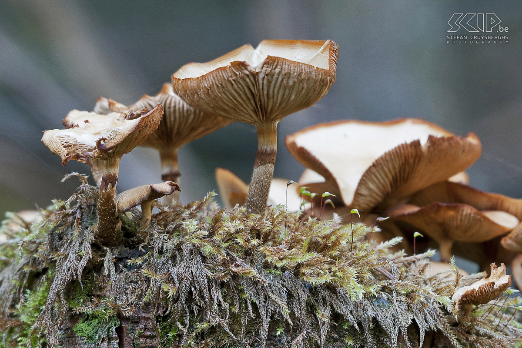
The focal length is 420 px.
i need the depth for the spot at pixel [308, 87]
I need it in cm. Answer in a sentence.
I'd say 8.4 cm.
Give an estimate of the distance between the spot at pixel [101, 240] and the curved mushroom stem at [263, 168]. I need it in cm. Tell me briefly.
Looks like 3.8 cm.
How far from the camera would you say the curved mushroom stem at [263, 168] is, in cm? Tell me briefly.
About 9.8 cm from the camera.
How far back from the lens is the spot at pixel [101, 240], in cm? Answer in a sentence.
It's 8.7 cm away.
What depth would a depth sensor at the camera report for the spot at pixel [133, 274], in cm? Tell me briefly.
Around 8.3 cm.
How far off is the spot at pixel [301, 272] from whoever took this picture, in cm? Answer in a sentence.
It's about 8.2 cm away.
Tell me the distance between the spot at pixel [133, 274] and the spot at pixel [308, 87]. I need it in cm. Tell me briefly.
~5.1 cm
